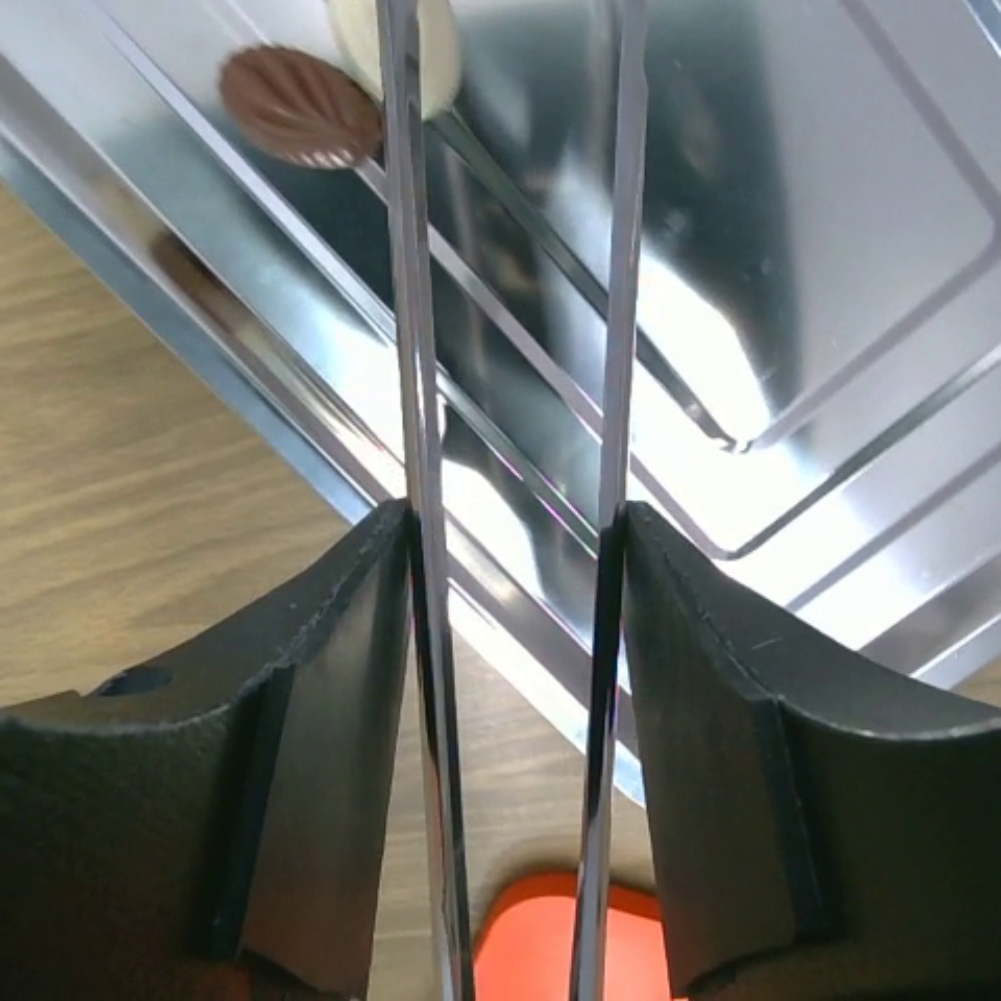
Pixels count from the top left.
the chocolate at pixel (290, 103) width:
2.3 cm.
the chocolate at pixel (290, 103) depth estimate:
18.5 cm.
